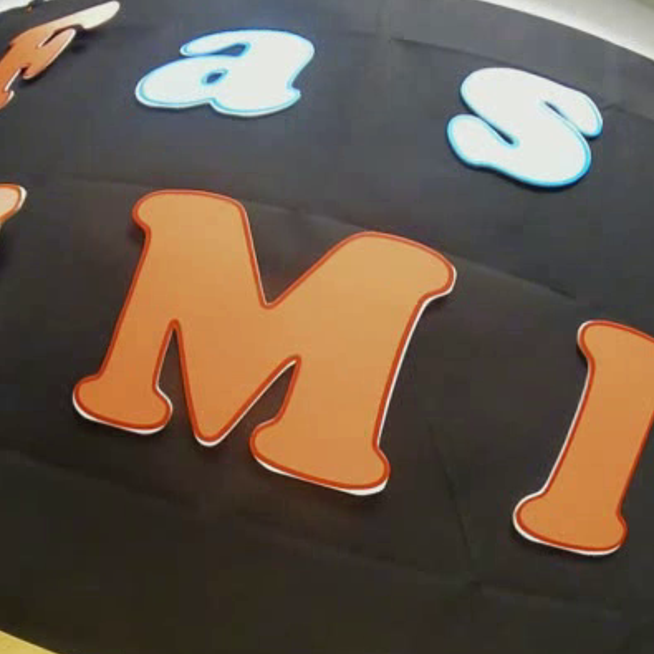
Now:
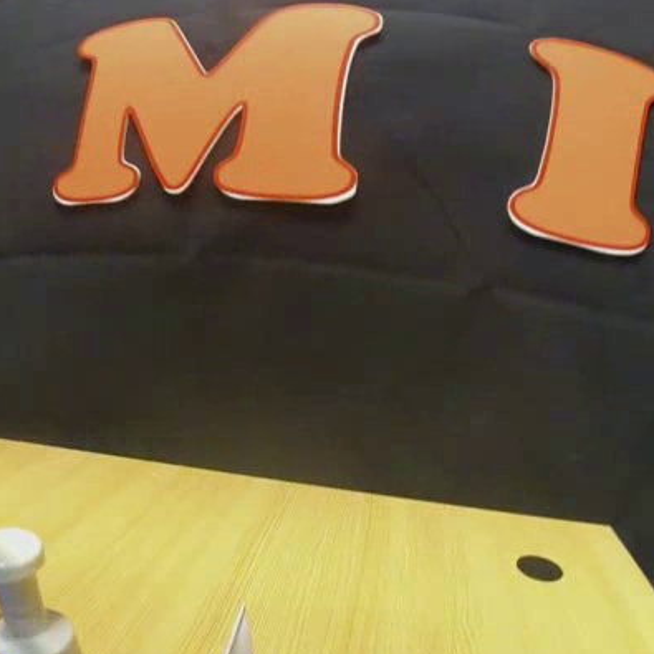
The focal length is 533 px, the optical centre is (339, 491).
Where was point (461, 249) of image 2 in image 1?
[462, 543]
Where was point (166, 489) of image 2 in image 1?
out of view
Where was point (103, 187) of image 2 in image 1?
[130, 413]
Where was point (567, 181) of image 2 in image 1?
[570, 488]
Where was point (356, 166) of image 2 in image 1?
[391, 458]
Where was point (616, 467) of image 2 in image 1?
out of view
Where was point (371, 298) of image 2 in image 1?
[372, 581]
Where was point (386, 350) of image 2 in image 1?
[375, 626]
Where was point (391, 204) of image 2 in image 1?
[411, 493]
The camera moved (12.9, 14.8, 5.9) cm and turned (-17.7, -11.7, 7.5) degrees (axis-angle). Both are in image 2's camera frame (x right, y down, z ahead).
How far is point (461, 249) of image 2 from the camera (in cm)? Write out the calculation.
In image 1: (462, 543)
Lens distortion: too large to triangulate
Estimated depth ≈ 48.2 cm
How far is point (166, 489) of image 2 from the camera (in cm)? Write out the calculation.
In image 1: out of view, so can't triangulate
Estimated depth ≈ 61.9 cm
